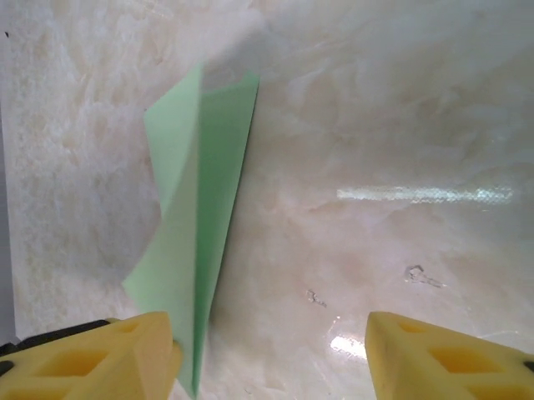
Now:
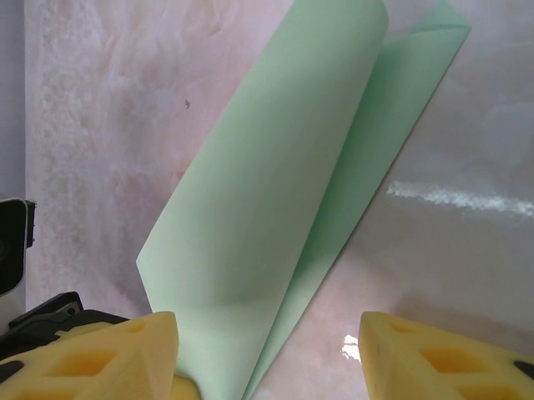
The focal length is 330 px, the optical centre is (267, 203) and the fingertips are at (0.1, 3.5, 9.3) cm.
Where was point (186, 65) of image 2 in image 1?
[143, 86]
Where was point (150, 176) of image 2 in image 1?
[125, 167]
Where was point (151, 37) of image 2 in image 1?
[116, 71]
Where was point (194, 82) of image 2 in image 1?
[149, 96]
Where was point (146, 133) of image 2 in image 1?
[119, 138]
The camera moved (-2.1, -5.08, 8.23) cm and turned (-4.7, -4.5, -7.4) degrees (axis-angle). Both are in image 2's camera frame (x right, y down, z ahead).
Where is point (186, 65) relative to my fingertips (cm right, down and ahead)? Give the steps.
Same point in image 1: (143, 86)
Lens distortion: small
Without the rotation = (143, 86) rotated by (4.7, 4.5, 7.4) degrees = (186, 44)
Shift in y = 44 − 65 = -21 px
Pixels from centre = 44 − 203 = -159 px
Depth = (focal length × move down − pixels from centre × move ahead) / shift = (330 × (-5.08) − (-159) × 8.23) / (-21) = (-1676.4 − (-1308.57)) / (-21) = -367.83 / (-21) = 17.5 cm
Right of the camera ≈ -4.4 cm
Down from the camera ≈ -7.5 cm
From the fingertips = (right, down, depth) − fingertips = (-4.4, -7.5, 17.5) − (0.1, 3.5, 9.3) = (-4.5, -11.0, 8.2) cm
Would closing now pinch that exact spot? no
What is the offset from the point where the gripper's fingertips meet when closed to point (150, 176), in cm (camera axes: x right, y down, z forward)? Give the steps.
Same point in image 1: (125, 167)
Lens distortion: small
Without the rotation = (125, 167) rotated by (4.7, 4.5, 7.4) degrees = (160, 125)
Shift in y = 125 − 176 = -51 px
Pixels from centre = 125 − 203 = -78 px
Depth = (focal length × move down − pixels from centre × move ahead) / shift = (330 × (-5.08) − (-78) × 8.23) / (-51) = (-1676.4 − (-641.94)) / (-51) = -1034.46 / (-51) = 20.3 cm
Right of the camera = (x − centre x) × depth / focal length = (150 − 267) × 20.3 / 330 = -7.2 cm
Down from the camera = (y − centre y) × depth / focal length = (176 − 203) × 20.3 / 330 = -1.7 cm
From the fingertips = (right, down, depth) − fingertips = (-7.2, -1.7, 20.3) − (0.1, 3.5, 9.3) = (-7.3, -5.2, 11.0) cm
Would closing now pinch that exact spot? no
